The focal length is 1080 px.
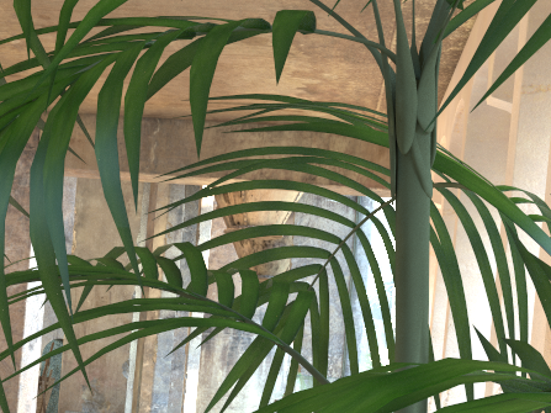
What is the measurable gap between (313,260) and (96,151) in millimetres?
16266

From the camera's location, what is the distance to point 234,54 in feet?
28.8

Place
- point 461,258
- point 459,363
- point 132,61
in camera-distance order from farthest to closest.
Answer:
point 461,258 > point 132,61 > point 459,363

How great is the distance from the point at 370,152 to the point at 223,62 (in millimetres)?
2117

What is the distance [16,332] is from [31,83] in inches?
392

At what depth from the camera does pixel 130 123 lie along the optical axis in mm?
620

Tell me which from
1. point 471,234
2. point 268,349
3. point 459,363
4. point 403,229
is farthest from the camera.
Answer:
point 268,349

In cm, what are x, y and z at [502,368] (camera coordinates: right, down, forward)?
(9, 6, 42)

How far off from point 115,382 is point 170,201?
3.00m

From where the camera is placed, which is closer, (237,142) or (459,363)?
(459,363)

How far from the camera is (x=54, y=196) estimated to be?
617 millimetres

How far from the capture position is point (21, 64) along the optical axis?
735 millimetres

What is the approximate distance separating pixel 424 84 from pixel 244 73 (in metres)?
8.54

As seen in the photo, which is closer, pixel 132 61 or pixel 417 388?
pixel 417 388

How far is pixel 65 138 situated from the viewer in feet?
2.08

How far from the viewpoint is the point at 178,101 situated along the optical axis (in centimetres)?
1009

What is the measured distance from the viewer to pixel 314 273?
1.26 metres

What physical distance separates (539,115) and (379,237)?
135 ft

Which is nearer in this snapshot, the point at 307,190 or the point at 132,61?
the point at 132,61

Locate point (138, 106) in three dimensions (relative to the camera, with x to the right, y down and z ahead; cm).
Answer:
(-8, -5, 63)

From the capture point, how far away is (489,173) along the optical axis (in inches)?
298

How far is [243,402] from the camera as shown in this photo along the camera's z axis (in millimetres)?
23368

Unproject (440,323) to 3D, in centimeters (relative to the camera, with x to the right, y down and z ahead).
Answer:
(125, 88, 833)
